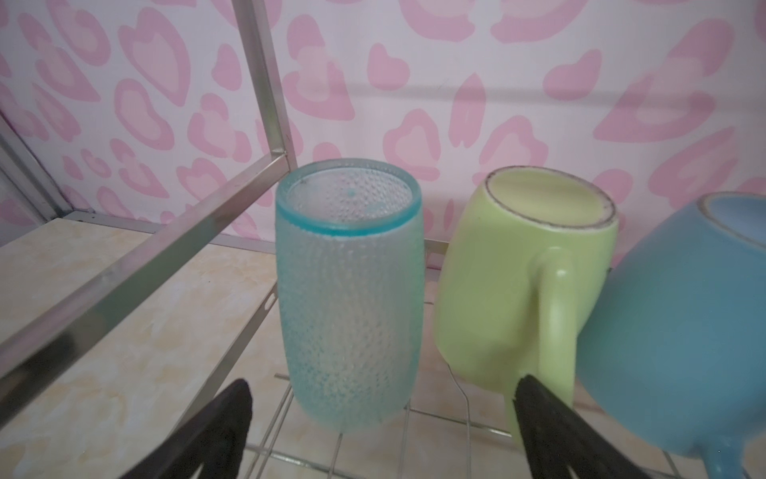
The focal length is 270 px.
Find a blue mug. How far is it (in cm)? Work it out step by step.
Pixel: (671, 332)
Endpoints: (671, 215), (671, 452)
Size in pixels = 452 - 215 = 237 px
Actual size ≈ 10.8 cm
Depth = focal length · actual size / size in pixels = 270 · 10.8 / 237 = 12.3 cm
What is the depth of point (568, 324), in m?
0.104
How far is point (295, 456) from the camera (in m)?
0.180
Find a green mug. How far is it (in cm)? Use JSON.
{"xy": [498, 290], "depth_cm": 12.4}
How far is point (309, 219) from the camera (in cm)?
9.0
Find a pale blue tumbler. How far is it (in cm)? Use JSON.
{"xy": [347, 298], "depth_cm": 9.9}
